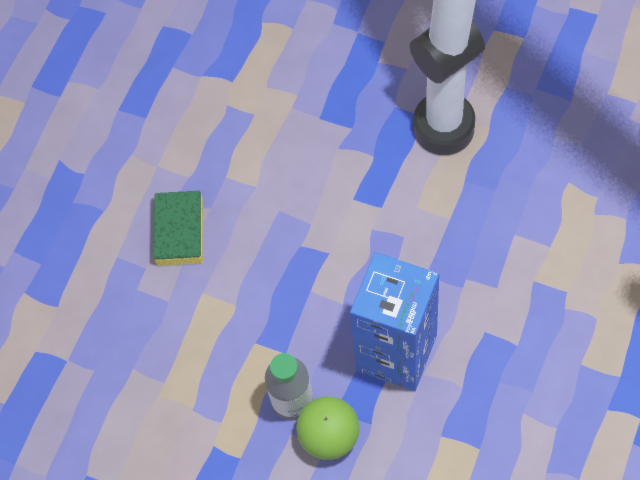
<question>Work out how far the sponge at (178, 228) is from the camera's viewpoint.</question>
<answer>Around 1.75 m.</answer>
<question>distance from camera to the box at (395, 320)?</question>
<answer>About 1.51 m.</answer>
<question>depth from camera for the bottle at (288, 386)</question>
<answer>Maybe 1.58 m.</answer>
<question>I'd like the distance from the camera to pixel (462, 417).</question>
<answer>Maybe 1.66 m.</answer>
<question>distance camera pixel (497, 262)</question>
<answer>1.74 m from the camera.</answer>
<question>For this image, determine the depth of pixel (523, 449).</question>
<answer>It's about 1.64 m away.</answer>
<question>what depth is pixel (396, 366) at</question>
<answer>I'd say 1.62 m.</answer>
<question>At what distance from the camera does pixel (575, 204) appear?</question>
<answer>Estimated at 1.76 m.</answer>
